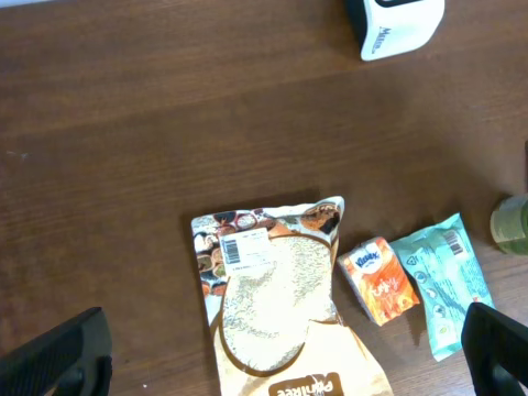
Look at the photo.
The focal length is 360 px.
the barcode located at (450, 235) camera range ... 362 millimeters
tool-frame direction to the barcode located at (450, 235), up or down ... Down
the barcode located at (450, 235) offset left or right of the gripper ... Right: 164 millimeters
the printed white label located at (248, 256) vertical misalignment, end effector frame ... Down: 136 millimeters
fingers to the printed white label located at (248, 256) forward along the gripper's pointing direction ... 223 millimeters
